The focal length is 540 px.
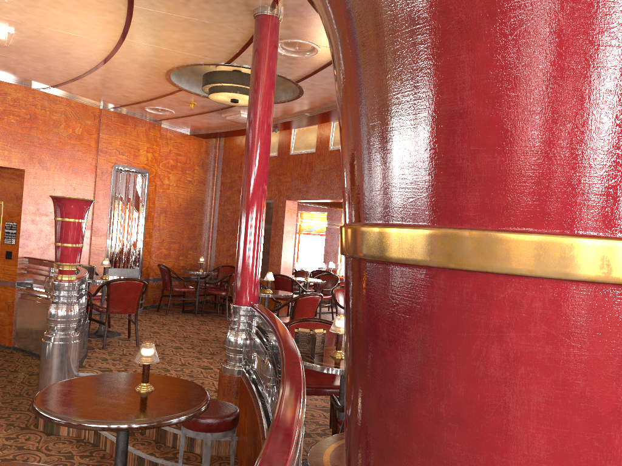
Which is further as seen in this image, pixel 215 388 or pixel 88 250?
pixel 88 250

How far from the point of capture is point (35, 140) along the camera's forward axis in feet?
24.2

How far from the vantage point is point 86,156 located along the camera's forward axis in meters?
8.07

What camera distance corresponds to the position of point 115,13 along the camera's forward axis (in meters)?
4.58

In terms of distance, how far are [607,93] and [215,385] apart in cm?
503

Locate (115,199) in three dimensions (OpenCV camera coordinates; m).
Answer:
(-3.15, -0.66, 8.70)

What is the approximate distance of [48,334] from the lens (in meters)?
4.85

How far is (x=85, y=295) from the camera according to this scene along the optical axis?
5.73 meters

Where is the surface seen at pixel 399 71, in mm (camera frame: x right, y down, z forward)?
(49, -93, 297)

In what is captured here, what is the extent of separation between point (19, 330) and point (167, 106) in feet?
12.3

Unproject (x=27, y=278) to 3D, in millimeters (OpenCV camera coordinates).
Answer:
(-3873, 523, 7345)

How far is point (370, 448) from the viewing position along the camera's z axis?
33cm

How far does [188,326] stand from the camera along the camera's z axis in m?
7.87

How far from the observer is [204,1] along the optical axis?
13.8 ft

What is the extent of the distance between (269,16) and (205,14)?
1.99 ft

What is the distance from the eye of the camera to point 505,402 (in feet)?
0.88

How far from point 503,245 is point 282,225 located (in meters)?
9.06

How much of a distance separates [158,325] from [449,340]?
7915 millimetres

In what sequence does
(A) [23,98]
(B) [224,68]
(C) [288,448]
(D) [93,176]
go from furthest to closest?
(D) [93,176] → (A) [23,98] → (B) [224,68] → (C) [288,448]

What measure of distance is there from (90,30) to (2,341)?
4583mm

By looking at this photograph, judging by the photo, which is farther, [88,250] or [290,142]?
[290,142]

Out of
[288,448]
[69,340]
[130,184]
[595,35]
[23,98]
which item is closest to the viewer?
[595,35]
